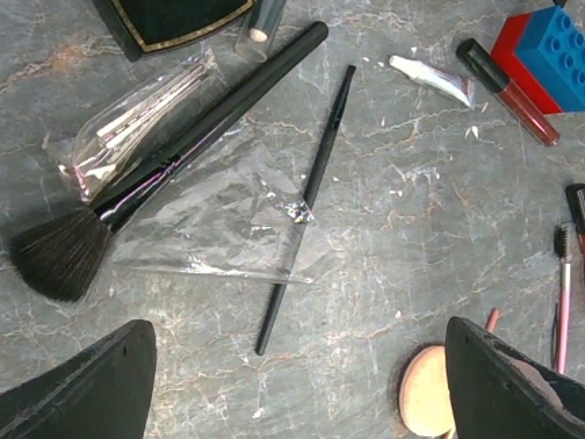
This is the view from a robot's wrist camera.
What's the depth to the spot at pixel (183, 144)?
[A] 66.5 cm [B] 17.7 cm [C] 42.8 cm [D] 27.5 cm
[D]
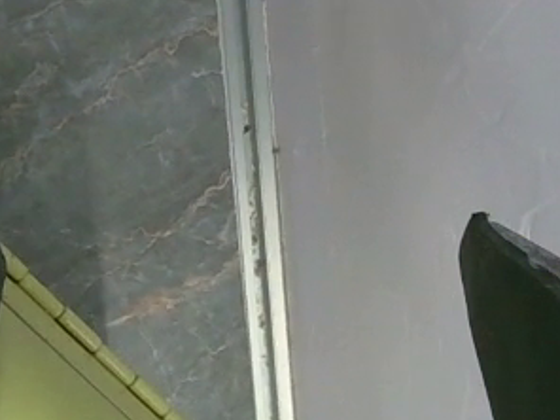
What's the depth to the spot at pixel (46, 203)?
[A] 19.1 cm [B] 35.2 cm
[B]
